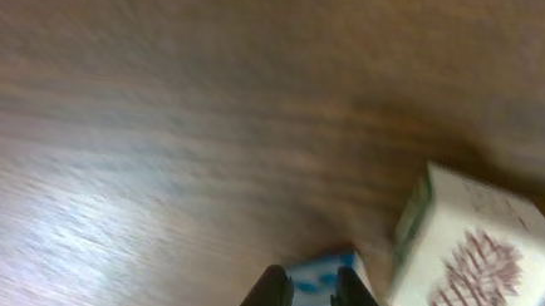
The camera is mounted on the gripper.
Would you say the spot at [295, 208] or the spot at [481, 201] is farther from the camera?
The spot at [295, 208]

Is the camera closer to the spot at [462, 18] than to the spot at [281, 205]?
Yes

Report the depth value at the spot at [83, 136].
~14.8 cm

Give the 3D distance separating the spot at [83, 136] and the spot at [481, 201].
~12.9 cm

